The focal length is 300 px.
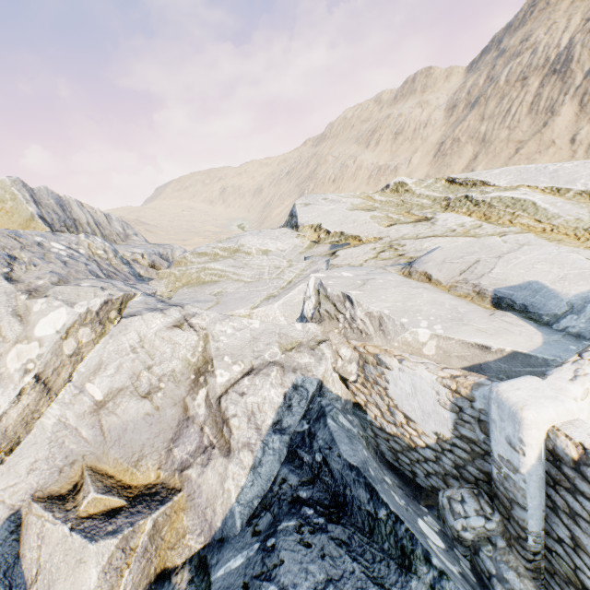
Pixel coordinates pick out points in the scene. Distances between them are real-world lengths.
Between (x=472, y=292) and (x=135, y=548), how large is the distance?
845 cm

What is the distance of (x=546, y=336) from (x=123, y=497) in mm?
8616

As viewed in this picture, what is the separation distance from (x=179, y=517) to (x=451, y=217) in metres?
12.8

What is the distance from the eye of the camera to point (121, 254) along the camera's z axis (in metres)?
15.7

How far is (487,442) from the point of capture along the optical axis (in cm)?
446

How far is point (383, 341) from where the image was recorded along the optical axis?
635cm

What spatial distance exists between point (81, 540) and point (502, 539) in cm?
621

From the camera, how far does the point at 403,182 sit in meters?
14.9

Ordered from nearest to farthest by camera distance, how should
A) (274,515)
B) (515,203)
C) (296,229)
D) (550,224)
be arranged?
(274,515) < (550,224) < (515,203) < (296,229)

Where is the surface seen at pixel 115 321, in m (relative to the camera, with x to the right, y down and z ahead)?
(-5.20, 0.76, 8.56)

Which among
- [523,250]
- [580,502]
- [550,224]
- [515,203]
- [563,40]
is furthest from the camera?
[563,40]

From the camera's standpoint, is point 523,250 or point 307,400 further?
point 523,250

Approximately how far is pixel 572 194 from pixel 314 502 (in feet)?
44.7

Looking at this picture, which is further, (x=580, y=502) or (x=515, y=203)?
(x=515, y=203)

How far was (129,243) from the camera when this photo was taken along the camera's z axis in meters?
21.9

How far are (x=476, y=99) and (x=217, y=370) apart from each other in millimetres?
75217

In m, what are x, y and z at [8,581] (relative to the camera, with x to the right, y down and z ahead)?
(-4.82, 4.82, 4.97)

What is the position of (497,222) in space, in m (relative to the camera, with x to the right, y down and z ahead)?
(7.90, -2.83, 11.52)

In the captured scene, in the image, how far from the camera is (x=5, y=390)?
233 inches

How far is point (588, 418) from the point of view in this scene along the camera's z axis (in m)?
4.25

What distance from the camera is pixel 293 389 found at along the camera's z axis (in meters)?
5.95

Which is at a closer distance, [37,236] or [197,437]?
[197,437]

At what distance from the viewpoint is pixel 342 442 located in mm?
4855
